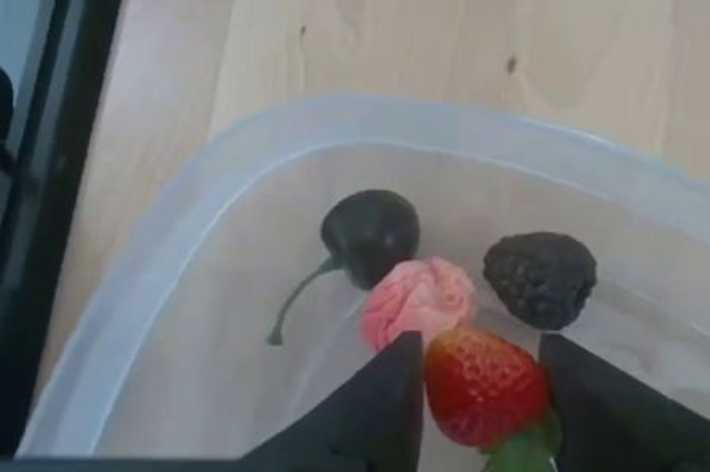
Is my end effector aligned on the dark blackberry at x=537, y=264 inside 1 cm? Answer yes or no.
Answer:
No.
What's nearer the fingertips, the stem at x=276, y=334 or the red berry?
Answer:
red berry
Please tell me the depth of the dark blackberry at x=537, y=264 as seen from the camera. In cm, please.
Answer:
11.8
